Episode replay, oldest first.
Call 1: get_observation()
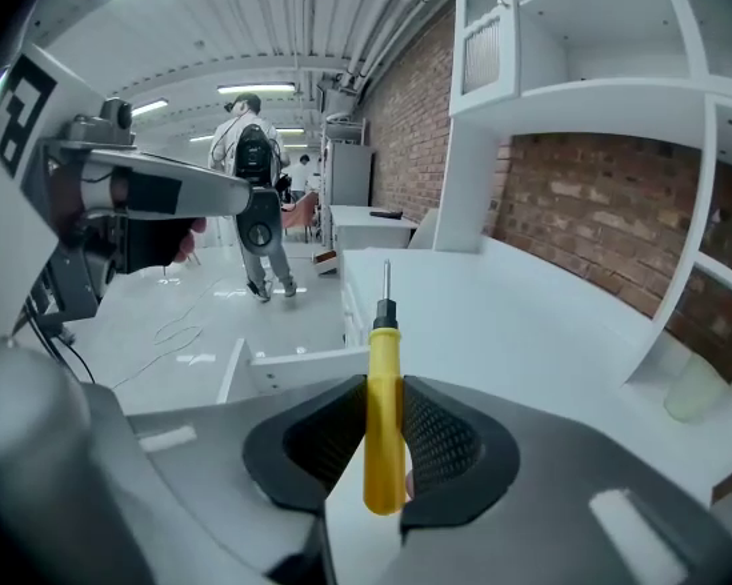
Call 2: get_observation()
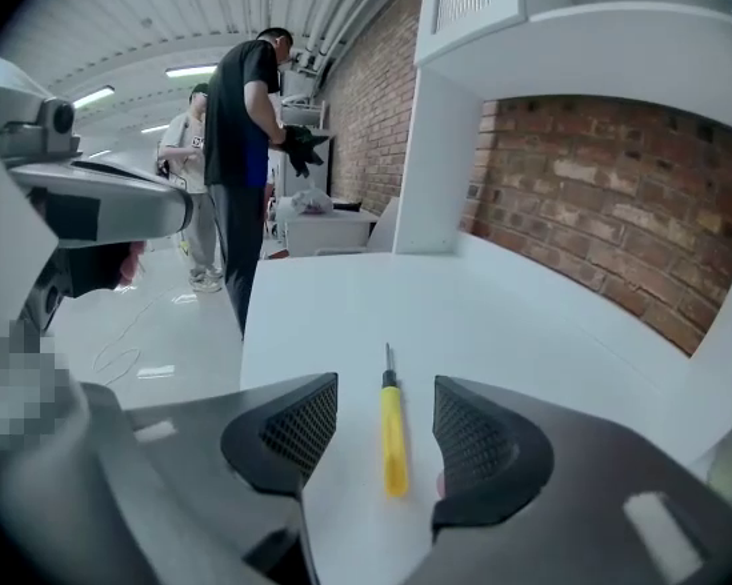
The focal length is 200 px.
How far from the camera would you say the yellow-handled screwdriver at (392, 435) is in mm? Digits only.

158

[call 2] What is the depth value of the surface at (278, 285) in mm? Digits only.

380

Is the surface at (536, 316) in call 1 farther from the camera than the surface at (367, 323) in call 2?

Yes

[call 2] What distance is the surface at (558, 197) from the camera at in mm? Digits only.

357

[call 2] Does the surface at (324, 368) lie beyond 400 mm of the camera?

No

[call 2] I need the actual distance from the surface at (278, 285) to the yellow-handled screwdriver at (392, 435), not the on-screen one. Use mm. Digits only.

324

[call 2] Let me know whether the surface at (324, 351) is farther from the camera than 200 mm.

Yes

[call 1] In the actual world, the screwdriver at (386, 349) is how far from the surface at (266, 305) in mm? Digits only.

1950

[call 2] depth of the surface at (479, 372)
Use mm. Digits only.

226

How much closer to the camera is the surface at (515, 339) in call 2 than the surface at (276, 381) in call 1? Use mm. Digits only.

76

